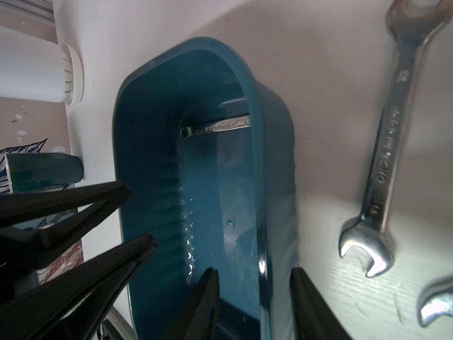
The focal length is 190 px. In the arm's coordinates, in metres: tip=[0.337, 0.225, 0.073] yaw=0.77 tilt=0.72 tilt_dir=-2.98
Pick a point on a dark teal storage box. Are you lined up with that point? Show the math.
Dark teal storage box: pixel (212, 200)
Spot straight below the gripper: (299, 234)
Error right in the picture ≈ -0.088 m
Error up in the picture ≈ 0.014 m
Picture right, in the arm's axes = (cos(yaw), sin(yaw)) = (cos(0.77), sin(0.77)) = (0.718, 0.696)
Picture up, in the arm's axes = (-sin(yaw), cos(yaw)) = (-0.696, 0.718)
Move = error right × picture right + error up × picture up = -0.088 × (0.718, 0.696) + 0.014 × (-0.696, 0.718) = (-0.073, -0.051) m
Goal = tip + move = (0.337, 0.225) + (-0.073, -0.051) = (0.264, 0.174) m
Length of the move = √((-0.073)² + (-0.051)²) = 0.089 m
Lined up (within 0.02 m)? 0.089 ≥ 0.02, so no
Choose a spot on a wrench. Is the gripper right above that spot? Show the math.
Wrench: pixel (412, 30)
Spot straight below the gripper: (299, 234)
Error right in the picture ≈ 0.060 m
Error up in the picture ≈ 0.116 m
Picture right, in the arm's axes = (cos(yaw), sin(yaw)) = (cos(0.77), sin(0.77)) = (0.718, 0.696)
Picture up, in the arm's axes = (-sin(yaw), cos(yaw)) = (-0.696, 0.718)
Move = error right × picture right + error up × picture up = 0.060 × (0.718, 0.696) + 0.116 × (-0.696, 0.718) = (-0.038, 0.125) m
Goal = tip + move = (0.337, 0.225) + (-0.038, 0.125) = (0.299, 0.350) m
Length of the move = √((-0.038)² + 0.125²) = 0.131 m
Lined up (within 0.02 m)? 0.131 ≥ 0.02, so no
